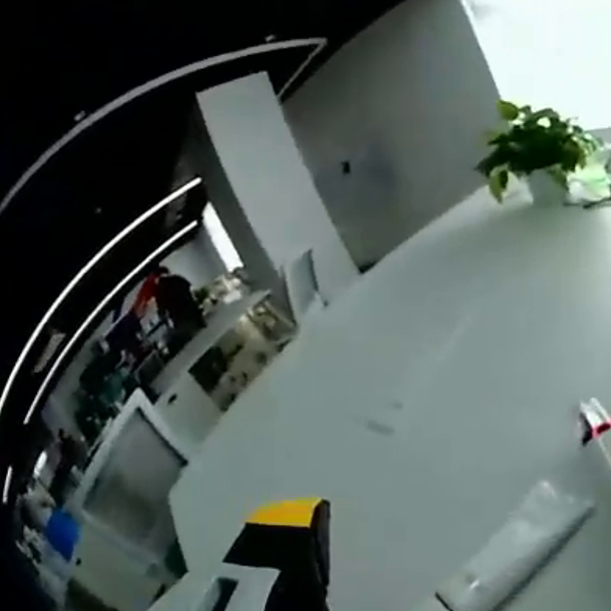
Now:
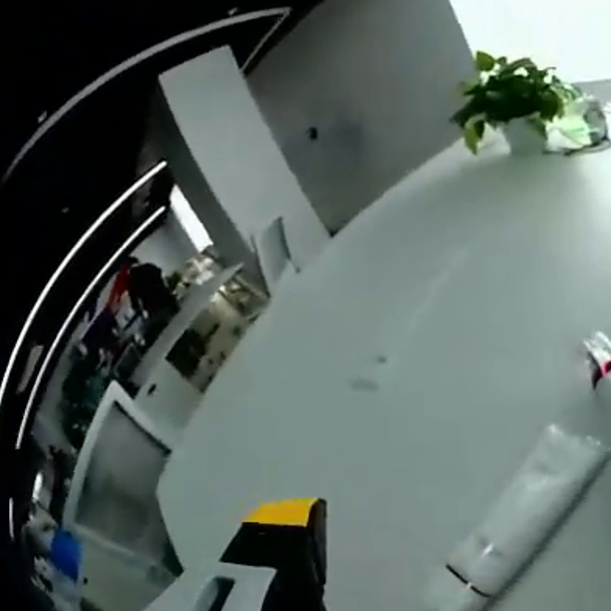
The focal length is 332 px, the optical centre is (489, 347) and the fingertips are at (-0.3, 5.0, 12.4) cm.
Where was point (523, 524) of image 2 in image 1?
[506, 566]
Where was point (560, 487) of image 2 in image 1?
[541, 538]
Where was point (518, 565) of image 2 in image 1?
[499, 599]
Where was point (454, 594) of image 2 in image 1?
out of view
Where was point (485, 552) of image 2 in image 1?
[471, 587]
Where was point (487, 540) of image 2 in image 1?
[473, 576]
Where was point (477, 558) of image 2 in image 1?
[464, 591]
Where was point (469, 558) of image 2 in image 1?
[457, 591]
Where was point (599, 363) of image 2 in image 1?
[590, 425]
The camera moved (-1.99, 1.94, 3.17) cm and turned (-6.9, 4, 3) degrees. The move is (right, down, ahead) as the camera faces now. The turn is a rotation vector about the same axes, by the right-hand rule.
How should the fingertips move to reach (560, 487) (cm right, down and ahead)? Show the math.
Same point in image 1: (541, 538)
Lens distortion: too large to triangulate
Depth by eye: about 24.4 cm
Right of the camera: about 5.6 cm
Down from the camera: about 11.1 cm
From the fingertips = (right, down, depth) - fingertips = (5.6, 11.1, 24.4) - (-0.3, 5.0, 12.4) = (5.9, 6.1, 12.0) cm
Between the fingers? no
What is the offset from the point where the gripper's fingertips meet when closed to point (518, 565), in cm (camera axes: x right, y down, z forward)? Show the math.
Same point in image 1: (499, 599)
Lens distortion: large, but it has little effect on this depth
Without the rotation = (499, 599) rotated by (6.9, -4, -3) degrees = (487, 541)
Parallax in x = 487 - 518 = -31 px
Pixels from centre = 487 - 489 = -2 px
Depth = (focal length * move right - pixels from centre * move ahead) / parallax = (332 * (-1.99) - (-2) * 3.17) / (-31) = (-660.68 - (-6.34)) / (-31) = -654.34 / (-31) = 21.1 cm
Right of the camera: about 2.2 cm
Down from the camera: about 16.4 cm
From the fingertips = (right, down, depth) - fingertips = (2.2, 16.4, 21.1) - (-0.3, 5.0, 12.4) = (2.5, 11.4, 8.7) cm
Between the fingers? no
